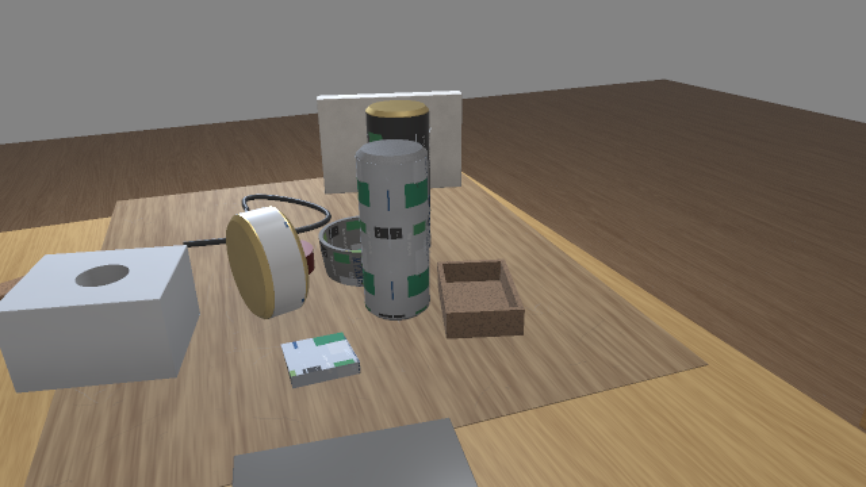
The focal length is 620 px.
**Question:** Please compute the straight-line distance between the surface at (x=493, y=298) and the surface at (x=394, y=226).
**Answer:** roughly 0.11 metres

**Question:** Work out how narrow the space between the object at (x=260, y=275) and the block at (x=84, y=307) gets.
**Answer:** roughly 0.03 metres

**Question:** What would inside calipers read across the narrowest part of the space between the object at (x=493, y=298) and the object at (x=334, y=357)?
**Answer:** roughly 0.07 metres

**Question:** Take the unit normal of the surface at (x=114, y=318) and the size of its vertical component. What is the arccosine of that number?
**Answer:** roughly 90°

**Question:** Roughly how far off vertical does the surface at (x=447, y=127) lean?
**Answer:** roughly 0°

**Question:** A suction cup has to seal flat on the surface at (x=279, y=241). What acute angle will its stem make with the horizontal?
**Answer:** roughly 43°

